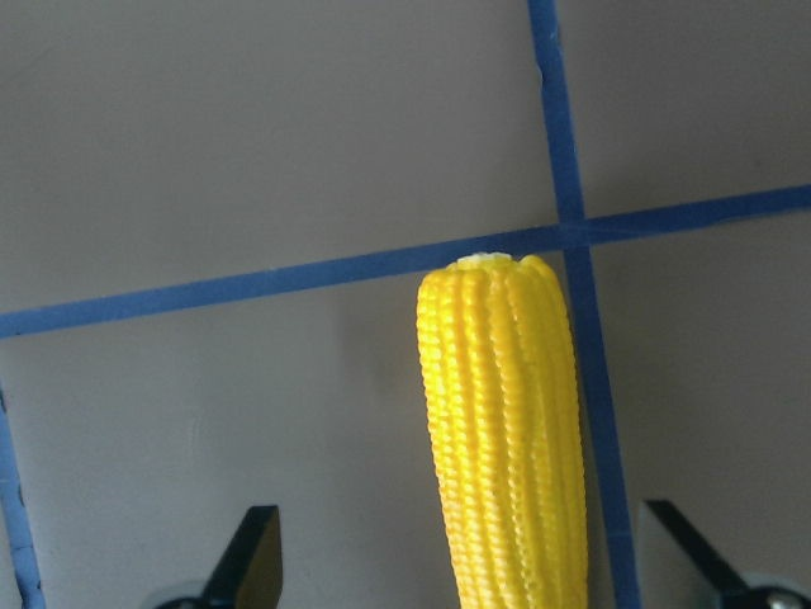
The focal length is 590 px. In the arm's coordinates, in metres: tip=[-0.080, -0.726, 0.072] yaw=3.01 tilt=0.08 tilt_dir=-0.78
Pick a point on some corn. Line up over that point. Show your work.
Corn: at (497, 354)
Where the gripper would land: (453, 478)
Offset right in the image ≈ 0.014 m
Offset up in the image ≈ 0.041 m
Image right, in the arm's axes = (cos(yaw), sin(yaw)) = (cos(3.01), sin(3.01)) = (-0.991, 0.131)
Image up, in the arm's axes = (-sin(yaw), cos(yaw)) = (-0.131, -0.991)
Move = offset right * image right + offset up * image up = 0.014 * (-0.991, 0.131) + 0.041 * (-0.131, -0.991) = (-0.019, -0.039) m
Target = tip + move = (-0.080, -0.726) + (-0.019, -0.039) = (-0.099, -0.765) m
Distance to move = sqrt((-0.019)^2 + (-0.039)^2) = 0.043 m
Lined up already (within 0.02 m)? 0.043 >= 0.02, so no
